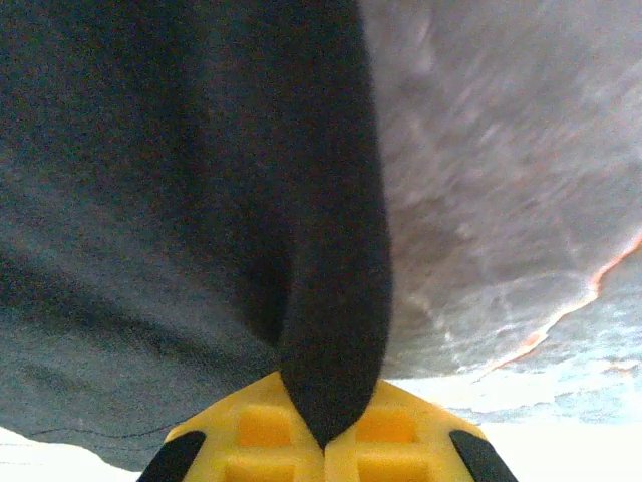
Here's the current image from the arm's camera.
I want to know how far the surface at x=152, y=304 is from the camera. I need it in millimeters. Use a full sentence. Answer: The surface at x=152, y=304 is at a depth of 81 mm.
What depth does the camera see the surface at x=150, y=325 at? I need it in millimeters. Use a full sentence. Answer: The surface at x=150, y=325 lies at roughly 85 mm from the camera.
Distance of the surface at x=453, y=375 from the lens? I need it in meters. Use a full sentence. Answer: The camera sees the surface at x=453, y=375 at a depth of 0.090 m.
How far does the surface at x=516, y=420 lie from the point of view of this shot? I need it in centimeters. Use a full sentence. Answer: Along the camera's viewing axis, the surface at x=516, y=420 is 10.2 cm out.
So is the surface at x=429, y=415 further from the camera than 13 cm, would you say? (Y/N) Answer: N
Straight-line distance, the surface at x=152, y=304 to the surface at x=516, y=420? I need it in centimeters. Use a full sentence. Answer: distance from the surface at x=152, y=304 to the surface at x=516, y=420 is roughly 9.5 cm
